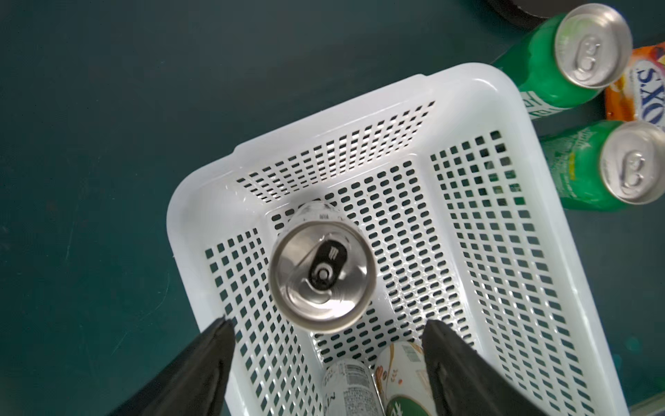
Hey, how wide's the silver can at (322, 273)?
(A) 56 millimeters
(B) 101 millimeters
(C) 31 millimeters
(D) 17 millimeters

A

